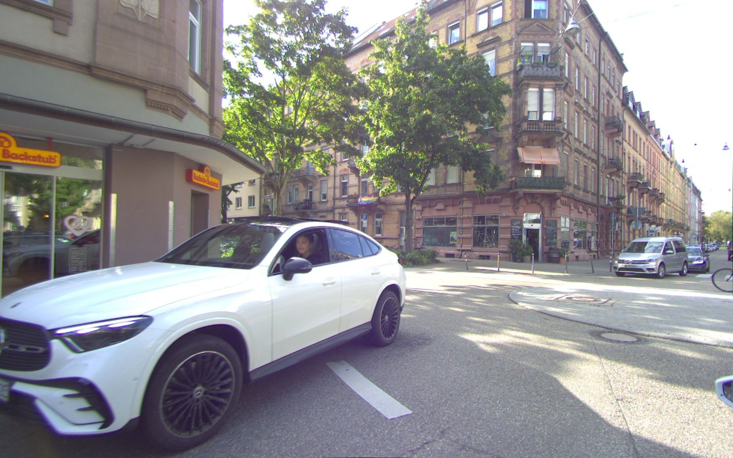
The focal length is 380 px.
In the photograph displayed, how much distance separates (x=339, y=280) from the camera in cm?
413

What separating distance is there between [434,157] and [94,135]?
1873 centimetres

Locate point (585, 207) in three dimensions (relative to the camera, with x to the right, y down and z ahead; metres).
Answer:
(17.42, -1.87, 30.36)

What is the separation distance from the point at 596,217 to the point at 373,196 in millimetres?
19418

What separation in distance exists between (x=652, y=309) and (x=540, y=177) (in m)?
18.3

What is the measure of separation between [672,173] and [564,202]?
223 ft

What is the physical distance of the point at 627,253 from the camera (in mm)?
16801

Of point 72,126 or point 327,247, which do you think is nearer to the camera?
point 327,247

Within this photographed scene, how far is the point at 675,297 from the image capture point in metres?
8.19

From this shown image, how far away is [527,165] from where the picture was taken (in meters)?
25.6

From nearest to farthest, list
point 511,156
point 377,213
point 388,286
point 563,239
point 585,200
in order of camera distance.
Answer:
point 388,286, point 511,156, point 563,239, point 585,200, point 377,213

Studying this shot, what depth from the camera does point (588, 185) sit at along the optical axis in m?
31.1

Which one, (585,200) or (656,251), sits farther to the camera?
(585,200)

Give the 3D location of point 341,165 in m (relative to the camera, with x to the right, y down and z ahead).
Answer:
(-2.73, -6.23, 36.77)

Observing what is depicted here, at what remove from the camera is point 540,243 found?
81.7 feet

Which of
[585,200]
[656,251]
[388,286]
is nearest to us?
[388,286]

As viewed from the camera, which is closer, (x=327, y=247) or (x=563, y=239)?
(x=327, y=247)

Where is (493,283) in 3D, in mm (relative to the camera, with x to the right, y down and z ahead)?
(3944, 1568, 11967)

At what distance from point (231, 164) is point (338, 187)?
27.9m

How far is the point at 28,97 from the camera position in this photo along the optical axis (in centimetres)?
528

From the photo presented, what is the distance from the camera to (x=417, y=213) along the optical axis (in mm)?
30134

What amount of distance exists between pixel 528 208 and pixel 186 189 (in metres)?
22.2

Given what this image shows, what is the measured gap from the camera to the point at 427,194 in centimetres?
2929
